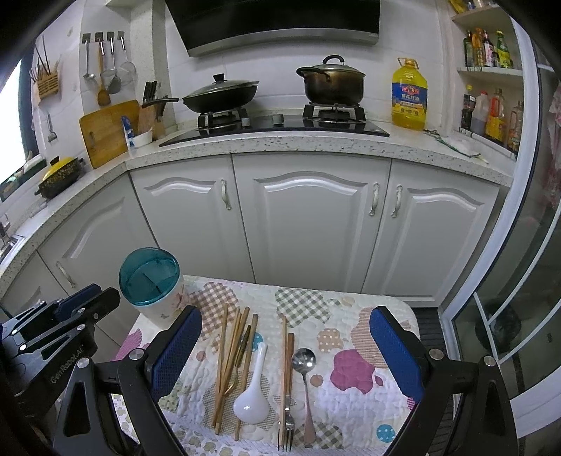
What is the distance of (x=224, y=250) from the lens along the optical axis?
2.694 feet

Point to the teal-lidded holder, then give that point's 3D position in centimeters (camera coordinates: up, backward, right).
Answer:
(150, 280), at (-6.2, -36.4, -25.9)

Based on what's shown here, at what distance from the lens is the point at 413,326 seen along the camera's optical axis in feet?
1.13

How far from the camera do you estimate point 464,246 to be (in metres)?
0.60

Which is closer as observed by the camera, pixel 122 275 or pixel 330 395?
pixel 330 395

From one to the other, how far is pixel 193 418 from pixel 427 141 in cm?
91.4

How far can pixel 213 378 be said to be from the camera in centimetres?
30.4

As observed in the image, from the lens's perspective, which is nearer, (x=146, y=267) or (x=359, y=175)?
(x=146, y=267)

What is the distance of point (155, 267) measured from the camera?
37.4 centimetres

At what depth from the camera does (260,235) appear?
0.74m

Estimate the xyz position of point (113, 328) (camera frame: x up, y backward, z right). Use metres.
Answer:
(-0.305, -0.599, -0.653)

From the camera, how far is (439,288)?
0.76 meters

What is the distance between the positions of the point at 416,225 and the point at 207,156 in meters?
0.68

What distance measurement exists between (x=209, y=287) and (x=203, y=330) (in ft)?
0.36

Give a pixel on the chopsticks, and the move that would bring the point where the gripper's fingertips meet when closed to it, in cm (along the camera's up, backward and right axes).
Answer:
(228, 364), offset (-15.8, -18.9, -9.3)

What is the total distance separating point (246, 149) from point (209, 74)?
2.548ft

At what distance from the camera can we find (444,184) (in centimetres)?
48.9

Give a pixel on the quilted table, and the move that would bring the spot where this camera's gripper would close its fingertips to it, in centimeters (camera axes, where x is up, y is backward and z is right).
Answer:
(357, 308), offset (-8.0, -26.6, 14.6)

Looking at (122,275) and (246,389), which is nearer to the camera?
(246,389)

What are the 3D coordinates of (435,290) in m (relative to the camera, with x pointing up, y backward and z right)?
(-0.184, -0.775, 0.677)
